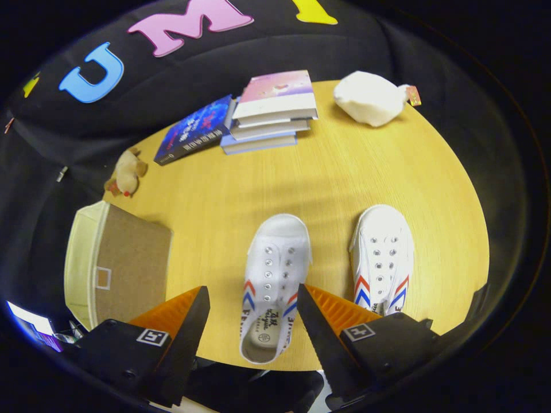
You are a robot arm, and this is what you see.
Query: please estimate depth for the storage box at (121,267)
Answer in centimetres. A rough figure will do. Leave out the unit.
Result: 21
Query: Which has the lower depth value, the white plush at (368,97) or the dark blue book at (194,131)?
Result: white plush
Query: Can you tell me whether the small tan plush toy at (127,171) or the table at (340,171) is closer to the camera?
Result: table
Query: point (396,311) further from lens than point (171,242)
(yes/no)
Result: no
